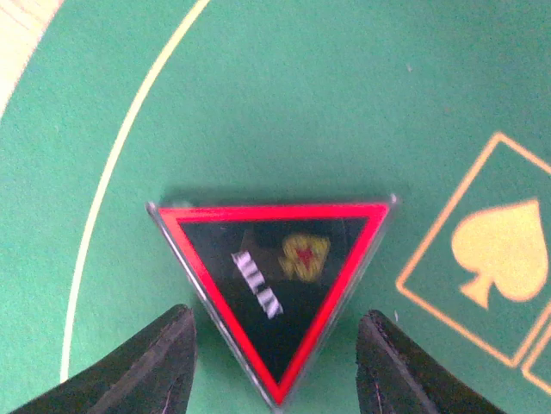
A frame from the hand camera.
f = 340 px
**In image space from the wrist cam, does the gripper go up or down toward the dark triangular token near 271,276?**
The answer is up.

